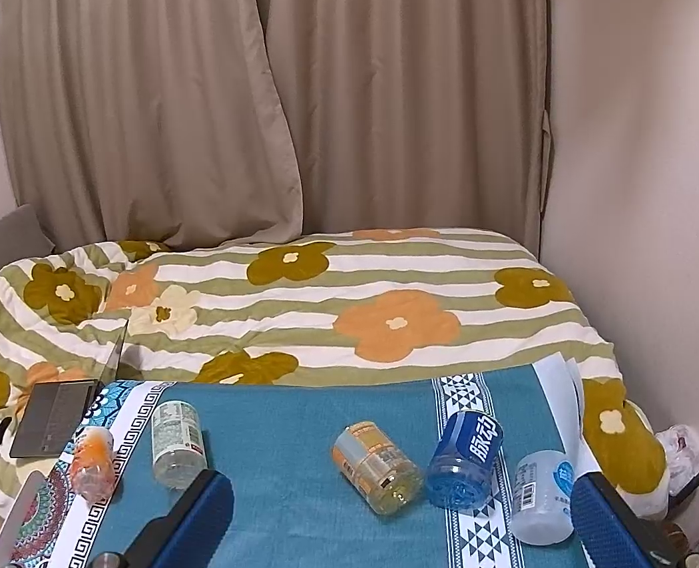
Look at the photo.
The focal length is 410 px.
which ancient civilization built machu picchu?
the inca

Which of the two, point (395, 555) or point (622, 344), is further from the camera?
Point (622, 344).

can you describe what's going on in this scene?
a few plastic bottles are sitting on a table covered with a teal patterned cloth, with two dark gripper parts poking in at the bottom. behind it is a bed with striped, flowery bedding, and beige curtains hang at the back.

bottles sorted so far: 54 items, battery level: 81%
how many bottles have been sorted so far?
54 items

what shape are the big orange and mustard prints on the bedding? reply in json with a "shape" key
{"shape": "flower"}

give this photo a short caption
plastic bottles on a table by a bed

